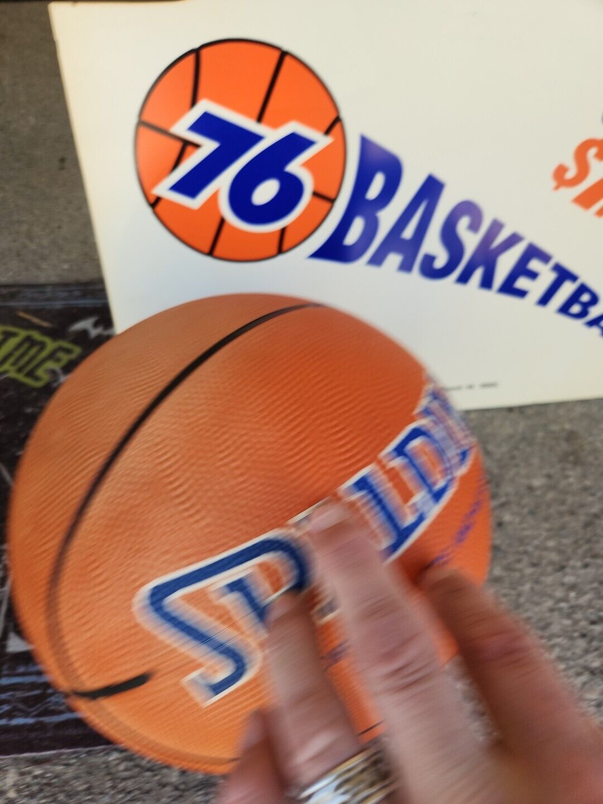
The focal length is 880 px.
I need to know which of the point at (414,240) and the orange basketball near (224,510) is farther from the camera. point at (414,240)
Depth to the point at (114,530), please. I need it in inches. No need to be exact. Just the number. 11
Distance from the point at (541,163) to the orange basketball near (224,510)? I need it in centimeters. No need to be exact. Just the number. 23
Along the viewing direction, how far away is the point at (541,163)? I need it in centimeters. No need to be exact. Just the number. 40
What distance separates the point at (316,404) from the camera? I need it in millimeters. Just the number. 303
